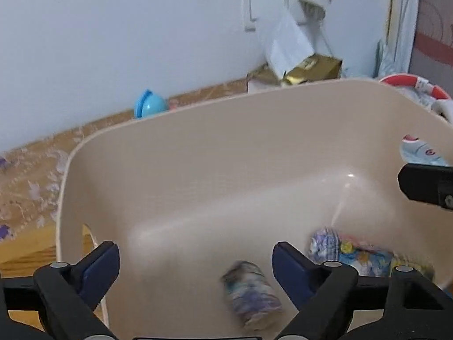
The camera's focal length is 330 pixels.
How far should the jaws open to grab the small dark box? 36 mm
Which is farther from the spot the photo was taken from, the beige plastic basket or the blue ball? the blue ball
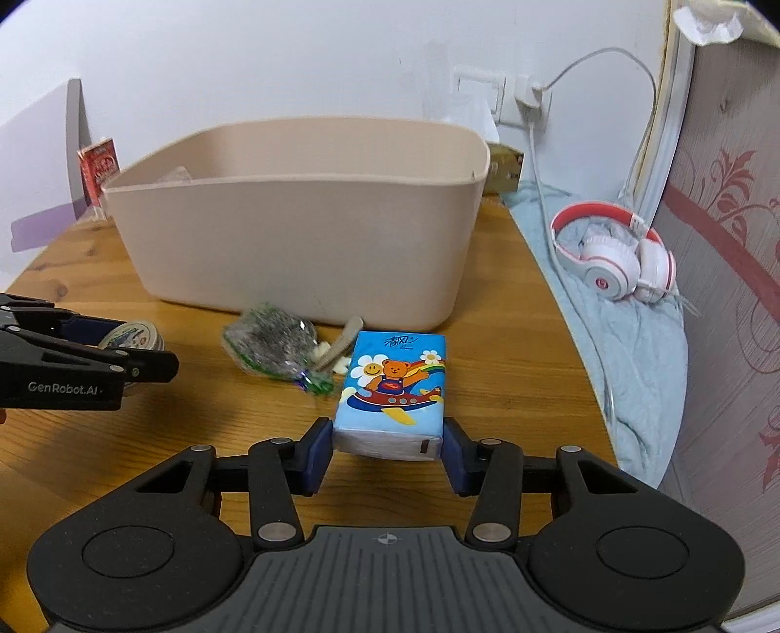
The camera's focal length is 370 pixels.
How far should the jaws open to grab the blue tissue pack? 41 mm
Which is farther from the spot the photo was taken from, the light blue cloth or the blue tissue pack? the light blue cloth
